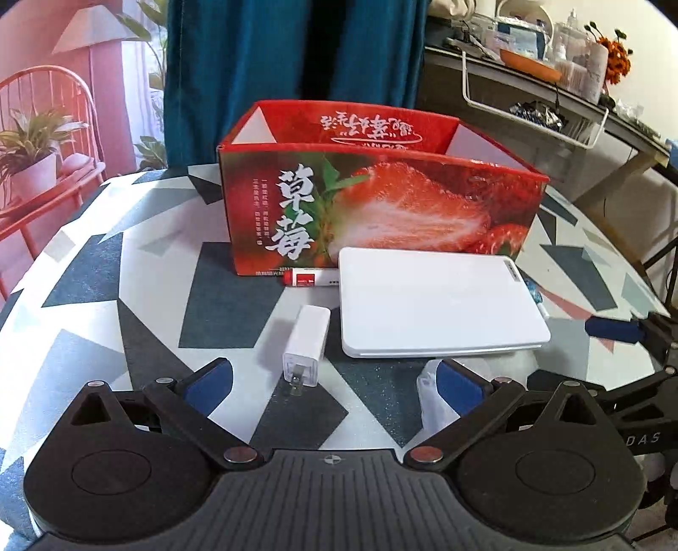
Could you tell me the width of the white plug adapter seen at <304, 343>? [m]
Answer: ~0.024 meters
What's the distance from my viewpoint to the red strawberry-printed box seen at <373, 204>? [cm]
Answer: ~25.3 centimeters
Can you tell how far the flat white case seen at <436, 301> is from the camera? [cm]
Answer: ~23.8 centimeters
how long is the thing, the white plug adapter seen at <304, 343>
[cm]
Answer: ~5.7 centimeters
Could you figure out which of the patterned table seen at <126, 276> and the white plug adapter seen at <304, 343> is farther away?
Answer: the patterned table
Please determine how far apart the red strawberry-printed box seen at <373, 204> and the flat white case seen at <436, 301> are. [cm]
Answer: ~9.4 centimeters
